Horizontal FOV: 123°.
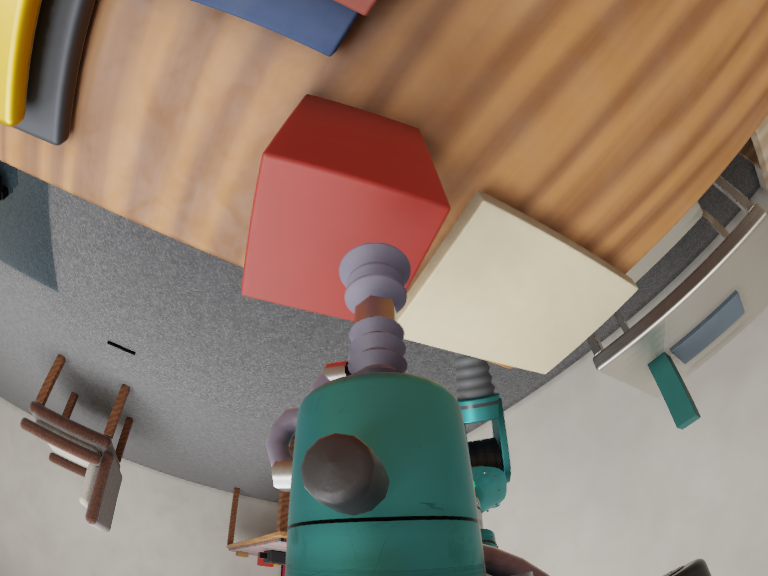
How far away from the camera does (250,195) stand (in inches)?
10.00

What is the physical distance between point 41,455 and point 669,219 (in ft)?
16.125

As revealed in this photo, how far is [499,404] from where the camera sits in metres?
0.696

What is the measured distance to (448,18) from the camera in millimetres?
174

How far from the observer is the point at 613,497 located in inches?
48.90

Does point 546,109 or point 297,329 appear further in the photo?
point 297,329

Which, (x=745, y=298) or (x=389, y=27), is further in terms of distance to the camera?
(x=745, y=298)

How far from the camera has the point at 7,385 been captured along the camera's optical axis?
2.079 metres

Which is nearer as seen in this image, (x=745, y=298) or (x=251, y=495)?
(x=745, y=298)

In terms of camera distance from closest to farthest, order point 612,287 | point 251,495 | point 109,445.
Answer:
point 612,287, point 109,445, point 251,495

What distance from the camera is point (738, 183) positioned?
1.003 meters

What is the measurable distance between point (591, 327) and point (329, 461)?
0.386m

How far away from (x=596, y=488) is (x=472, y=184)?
179.8 cm

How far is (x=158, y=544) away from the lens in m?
2.587

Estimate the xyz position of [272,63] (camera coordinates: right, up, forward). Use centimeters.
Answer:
(-7.1, 14.2, 18.9)

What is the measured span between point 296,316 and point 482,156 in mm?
1303

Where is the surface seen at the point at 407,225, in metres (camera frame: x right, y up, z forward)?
(0.010, 0.026, 0.150)

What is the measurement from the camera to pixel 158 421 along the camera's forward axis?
2.204 metres

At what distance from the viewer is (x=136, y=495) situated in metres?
2.808

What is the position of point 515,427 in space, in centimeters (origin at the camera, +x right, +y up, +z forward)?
(80.4, -85.3, 198.3)

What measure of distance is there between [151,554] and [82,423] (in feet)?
5.122

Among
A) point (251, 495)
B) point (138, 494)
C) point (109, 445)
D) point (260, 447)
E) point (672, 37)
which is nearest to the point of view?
point (672, 37)

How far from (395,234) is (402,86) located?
0.389 feet
